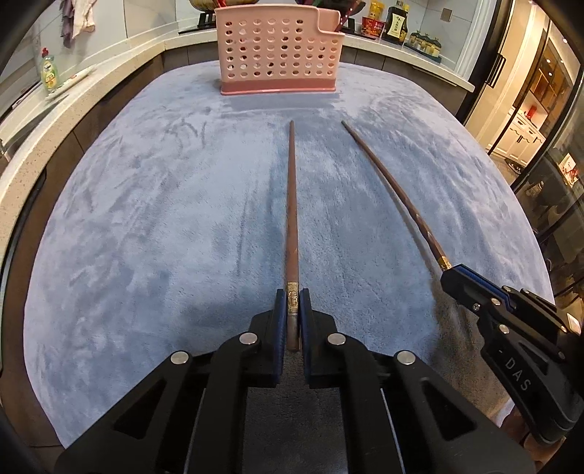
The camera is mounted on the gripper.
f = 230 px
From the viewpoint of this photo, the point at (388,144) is 23.6 centimetres away.
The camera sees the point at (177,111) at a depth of 25.3 centimetres.
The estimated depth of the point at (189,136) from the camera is 21.9 centimetres.
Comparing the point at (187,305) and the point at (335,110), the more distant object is the point at (335,110).
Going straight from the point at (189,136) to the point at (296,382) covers 25.6 centimetres.
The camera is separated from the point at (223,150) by 20.7 centimetres.
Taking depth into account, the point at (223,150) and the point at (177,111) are 13.9 centimetres apart.
